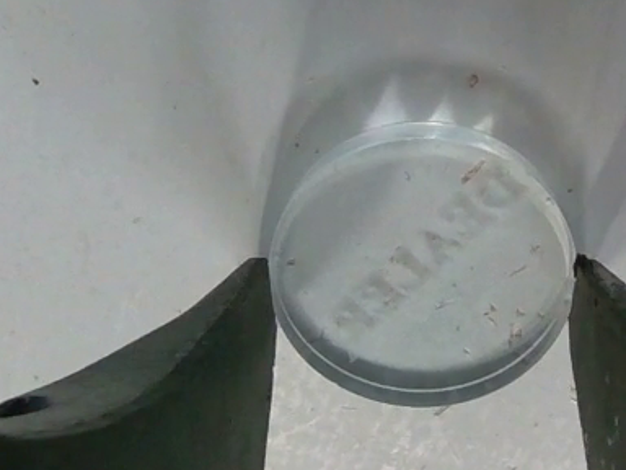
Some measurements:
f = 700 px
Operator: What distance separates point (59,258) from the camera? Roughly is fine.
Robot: 16 centimeters
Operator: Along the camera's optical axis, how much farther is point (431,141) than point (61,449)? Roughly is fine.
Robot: 7 centimeters
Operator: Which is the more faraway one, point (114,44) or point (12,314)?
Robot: Point (12,314)
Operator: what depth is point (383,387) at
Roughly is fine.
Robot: 15 centimeters
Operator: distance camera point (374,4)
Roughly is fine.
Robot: 13 centimeters
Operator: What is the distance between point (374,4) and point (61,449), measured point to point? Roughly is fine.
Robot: 9 centimeters
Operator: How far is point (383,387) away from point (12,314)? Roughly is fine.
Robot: 8 centimeters
